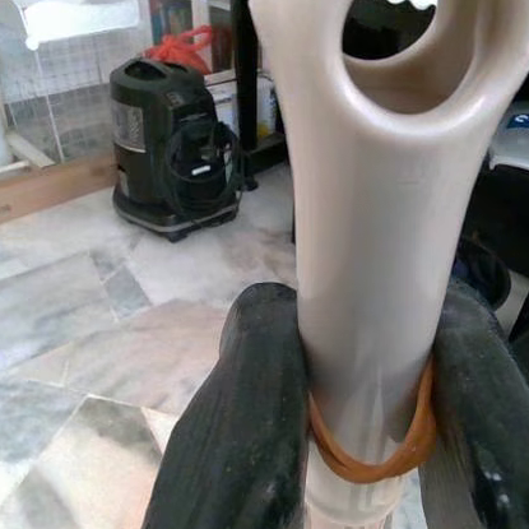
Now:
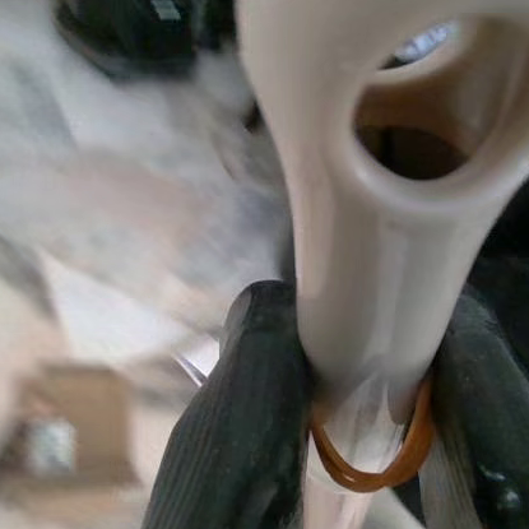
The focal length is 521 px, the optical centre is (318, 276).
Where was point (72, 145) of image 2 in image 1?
[148, 306]
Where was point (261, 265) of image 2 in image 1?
hidden
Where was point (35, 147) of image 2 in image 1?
[118, 316]
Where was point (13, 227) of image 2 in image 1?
[113, 391]
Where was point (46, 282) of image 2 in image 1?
[149, 434]
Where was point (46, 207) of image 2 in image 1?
[137, 366]
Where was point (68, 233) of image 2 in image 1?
[159, 384]
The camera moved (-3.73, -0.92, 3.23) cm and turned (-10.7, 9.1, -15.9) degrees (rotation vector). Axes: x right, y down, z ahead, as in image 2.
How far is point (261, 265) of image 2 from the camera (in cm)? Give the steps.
In image 1: hidden, so can't triangulate
Depth by eye ≈ 107.5 cm
